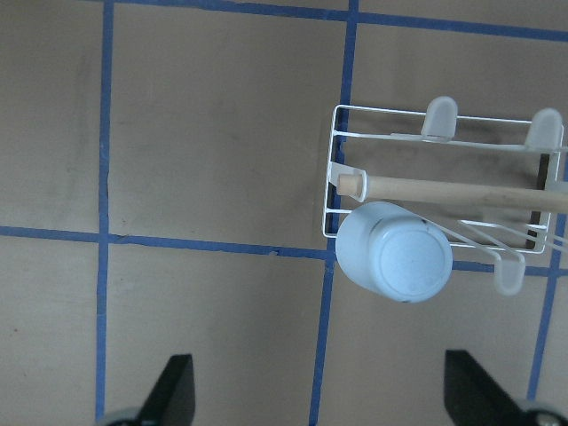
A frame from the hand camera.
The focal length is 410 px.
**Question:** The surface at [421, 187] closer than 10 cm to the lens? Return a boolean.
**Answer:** false

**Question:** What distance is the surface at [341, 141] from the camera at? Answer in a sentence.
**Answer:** The surface at [341, 141] sits 41.7 cm from the camera.

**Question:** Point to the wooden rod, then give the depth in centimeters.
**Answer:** [461, 191], 25.0 cm

